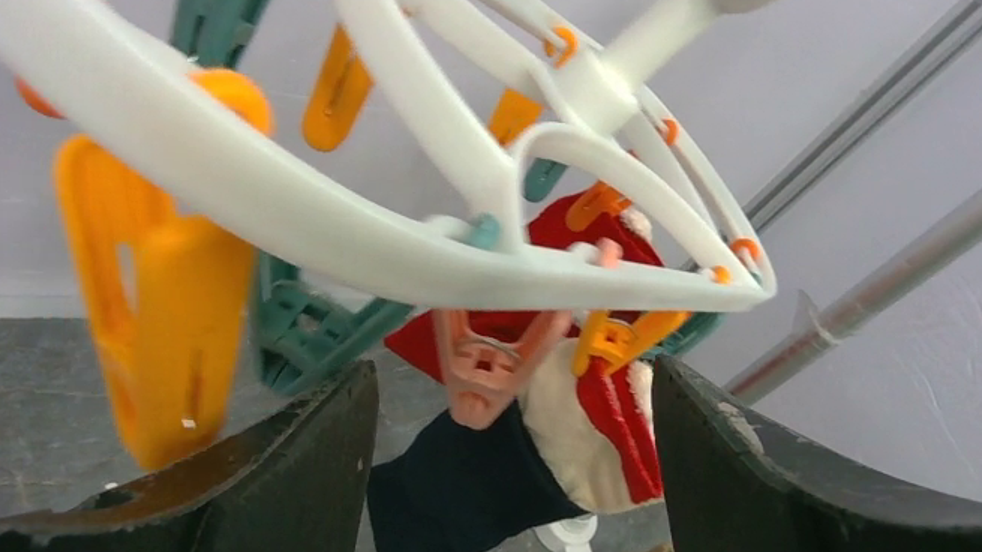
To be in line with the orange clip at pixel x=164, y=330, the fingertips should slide 4.8 centimeters to the left.
